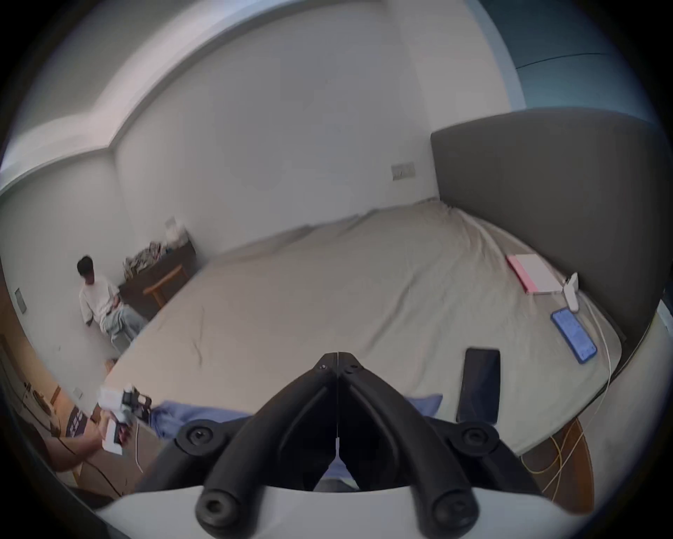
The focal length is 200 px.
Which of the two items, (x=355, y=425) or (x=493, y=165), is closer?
(x=355, y=425)

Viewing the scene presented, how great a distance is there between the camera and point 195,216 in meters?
1.526

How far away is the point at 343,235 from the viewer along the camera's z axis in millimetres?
1131

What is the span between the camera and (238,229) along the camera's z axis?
157.7 cm

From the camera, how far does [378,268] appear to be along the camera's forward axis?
718mm

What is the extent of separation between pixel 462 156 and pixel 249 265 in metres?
1.367

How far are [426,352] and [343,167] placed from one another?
4.314ft

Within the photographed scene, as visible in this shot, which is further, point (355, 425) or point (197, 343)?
point (197, 343)

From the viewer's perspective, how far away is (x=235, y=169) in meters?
1.324

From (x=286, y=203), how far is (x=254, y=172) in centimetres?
36.2

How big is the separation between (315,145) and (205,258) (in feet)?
4.902

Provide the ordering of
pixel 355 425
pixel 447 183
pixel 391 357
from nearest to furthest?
pixel 355 425, pixel 391 357, pixel 447 183

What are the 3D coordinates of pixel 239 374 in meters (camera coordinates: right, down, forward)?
(-0.253, 0.271, 0.435)

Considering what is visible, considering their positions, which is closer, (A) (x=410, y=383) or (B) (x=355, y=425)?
(B) (x=355, y=425)

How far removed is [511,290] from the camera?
413mm

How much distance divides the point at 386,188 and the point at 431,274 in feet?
3.220

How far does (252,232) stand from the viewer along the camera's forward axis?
5.203 ft

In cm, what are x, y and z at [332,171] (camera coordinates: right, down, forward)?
(-2.7, -71.5, 132.4)

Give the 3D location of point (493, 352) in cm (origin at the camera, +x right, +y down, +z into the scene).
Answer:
(32.1, 16.8, 30.4)

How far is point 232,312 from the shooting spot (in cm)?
71.7

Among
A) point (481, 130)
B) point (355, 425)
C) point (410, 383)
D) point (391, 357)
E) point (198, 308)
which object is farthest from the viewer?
point (198, 308)

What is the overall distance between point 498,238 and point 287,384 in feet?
2.951

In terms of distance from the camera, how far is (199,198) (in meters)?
1.439
